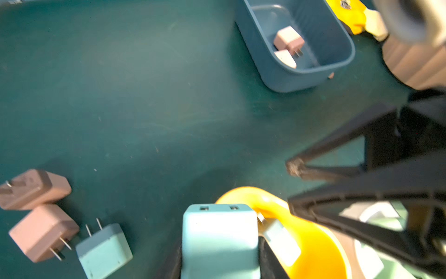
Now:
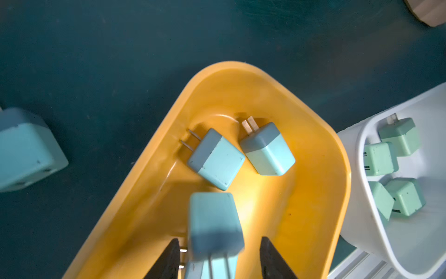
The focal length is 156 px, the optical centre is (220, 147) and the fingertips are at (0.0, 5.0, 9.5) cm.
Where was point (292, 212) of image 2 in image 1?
out of view
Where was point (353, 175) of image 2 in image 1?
[353, 269]
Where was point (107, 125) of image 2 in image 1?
[156, 224]
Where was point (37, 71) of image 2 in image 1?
[118, 191]
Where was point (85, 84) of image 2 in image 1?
[144, 195]
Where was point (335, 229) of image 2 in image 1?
out of view
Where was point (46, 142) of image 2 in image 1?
[122, 245]
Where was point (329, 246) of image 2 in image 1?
out of view
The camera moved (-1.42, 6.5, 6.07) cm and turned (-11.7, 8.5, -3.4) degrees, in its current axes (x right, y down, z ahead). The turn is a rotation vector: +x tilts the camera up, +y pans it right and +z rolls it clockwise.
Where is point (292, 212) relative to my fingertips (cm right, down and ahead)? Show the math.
In image 1: out of view, so can't triangulate
Depth by eye ≈ 16.7 cm
Right of the camera ≈ 7.6 cm
Down from the camera ≈ 6.4 cm
Offset = (right, down, depth) − fingertips = (7.6, 6.4, 16.7) − (0.0, 5.0, 9.5) = (7.6, 1.4, 7.2) cm
Between the fingers? no
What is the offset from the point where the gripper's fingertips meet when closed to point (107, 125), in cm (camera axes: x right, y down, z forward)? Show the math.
In image 1: (156, 224)
Lens distortion: small, but non-square pixels can throw off triangulation
Depth by eye ≈ 14.4 cm
Right of the camera = (x − centre x) × depth / focal length = (107 − 220) × 14.4 / 156 = -10.4 cm
Down from the camera = (y − centre y) × depth / focal length = (125 − 147) × 14.4 / 156 = -2.0 cm
Offset = (right, down, depth) − fingertips = (-10.4, -2.0, 14.4) − (0.0, 5.0, 9.5) = (-10.4, -7.0, 4.9) cm
Between the fingers? no
